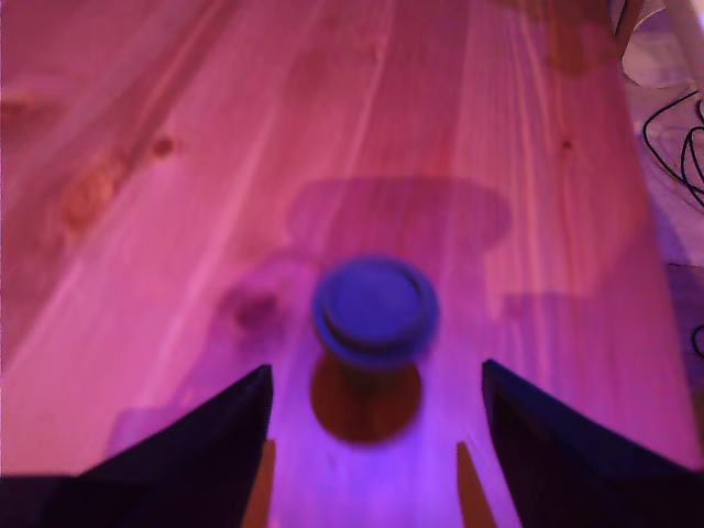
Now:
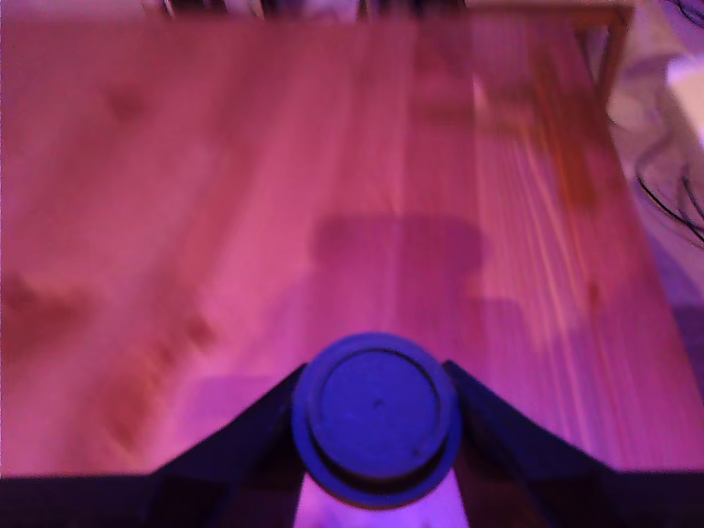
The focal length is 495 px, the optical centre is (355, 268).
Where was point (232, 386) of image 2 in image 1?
[191, 194]
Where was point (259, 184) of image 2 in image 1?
[239, 23]
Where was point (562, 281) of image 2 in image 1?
[537, 133]
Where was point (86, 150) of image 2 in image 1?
out of view
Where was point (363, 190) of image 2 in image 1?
[347, 39]
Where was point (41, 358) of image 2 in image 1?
[0, 154]
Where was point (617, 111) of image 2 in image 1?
[632, 66]
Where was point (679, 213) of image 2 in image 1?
[680, 173]
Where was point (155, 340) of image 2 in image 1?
[117, 149]
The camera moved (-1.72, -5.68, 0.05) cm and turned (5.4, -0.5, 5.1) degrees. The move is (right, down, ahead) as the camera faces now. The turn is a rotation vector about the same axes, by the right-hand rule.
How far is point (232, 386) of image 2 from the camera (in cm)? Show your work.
In image 1: (191, 194)
Lens distortion: small
Corrected for the turn = (191, 194) rotated by (-5.4, 0.5, -5.1) degrees = (193, 256)
Disparity in y = 256 − 386 = -130 px
Pixels from centre = 256 − 268 = -12 px
Depth = (focal length × move down − pixels from centre × move ahead) ÷ disparity = (495 × (-5.68) − (-12) × 0.05) ÷ (-130) = (-2811.6 − (-0.6)) ÷ (-130) = -2811 ÷ (-130) = 21.6 cm
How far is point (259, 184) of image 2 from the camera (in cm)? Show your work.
In image 1: (239, 23)
Lens distortion: small
Corrected for the turn = (239, 23) rotated by (-5.4, 0.5, -5.1) degrees = (230, 89)
Disparity in y = 89 − 184 = -95 px
Pixels from centre = 89 − 268 = -179 px
Depth = (focal length × move down − pixels from centre × move ahead) ÷ disparity = (495 × (-5.68) − (-179) × 0.05) ÷ (-95) = (-2811.6 − (-8.95)) ÷ (-95) = -2802.65 ÷ (-95) = 29.5 cm
